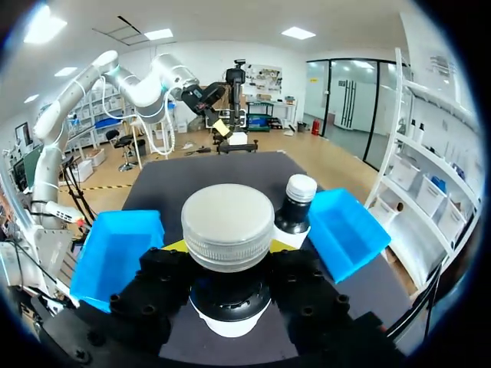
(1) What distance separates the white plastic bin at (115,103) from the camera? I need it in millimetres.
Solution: approx. 2822 mm
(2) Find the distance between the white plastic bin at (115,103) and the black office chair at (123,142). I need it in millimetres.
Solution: approx. 1949 mm
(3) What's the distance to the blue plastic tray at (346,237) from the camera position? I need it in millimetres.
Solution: approx. 332 mm
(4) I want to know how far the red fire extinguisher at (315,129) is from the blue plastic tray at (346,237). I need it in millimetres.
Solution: approx. 4444 mm
